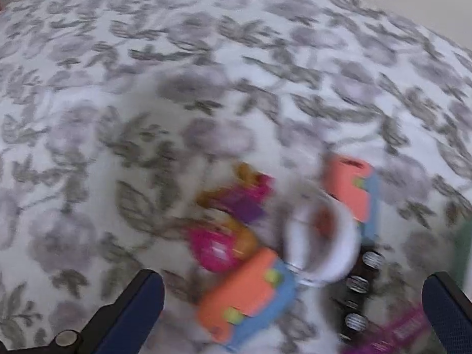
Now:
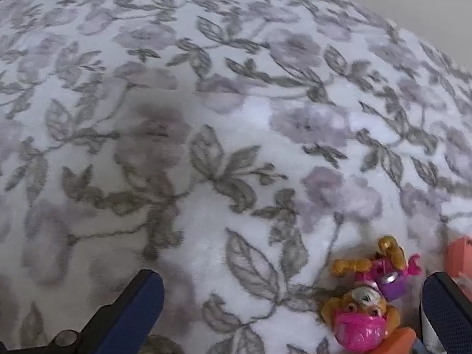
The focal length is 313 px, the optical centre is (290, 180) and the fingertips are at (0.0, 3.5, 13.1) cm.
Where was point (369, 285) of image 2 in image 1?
[219, 208]
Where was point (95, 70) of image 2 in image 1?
[34, 84]
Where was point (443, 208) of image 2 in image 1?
[328, 135]
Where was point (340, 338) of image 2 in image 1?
[197, 258]
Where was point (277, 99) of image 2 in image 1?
[164, 71]
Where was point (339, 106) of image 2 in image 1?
[221, 64]
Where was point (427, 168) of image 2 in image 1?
[310, 101]
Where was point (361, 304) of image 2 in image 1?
[207, 223]
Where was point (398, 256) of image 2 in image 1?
[246, 179]
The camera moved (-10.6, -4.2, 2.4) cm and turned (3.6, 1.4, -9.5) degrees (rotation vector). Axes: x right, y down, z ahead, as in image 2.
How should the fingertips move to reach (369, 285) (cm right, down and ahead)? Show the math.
Match in image 1: (219, 208)
Lens distortion: small
Without the rotation = (219, 208) rotated by (-3.6, -1.4, 9.5) degrees = (205, 215)
Shift in x = 205 - 369 = -164 px
Pixels from centre = 205 - 290 = -85 px
Depth = (focal length * move right - pixels from centre * move ahead) / shift = (313 * (-10.6) - (-85) * 2.4) / (-164) = (-3317.8 - (-204)) / (-164) = -3113.8 / (-164) = 19.0 cm
Right of the camera ~ 5.1 cm
Down from the camera ~ 6.8 cm
Offset = (right, down, depth) - fingertips = (5.1, 6.8, 19.0) - (0.0, 3.5, 13.1) = (5.1, 3.3, 5.9) cm
Between the fingers? no
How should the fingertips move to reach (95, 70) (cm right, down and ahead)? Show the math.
Match in image 1: (34, 84)
Lens distortion: too large to triangulate
Depth by eye ~ 25.0 cm
Right of the camera ~ -19.3 cm
Down from the camera ~ -10.9 cm
Offset = (right, down, depth) - fingertips = (-19.3, -10.9, 25.0) - (0.0, 3.5, 13.1) = (-19.3, -14.4, 11.9) cm
Between the fingers? no
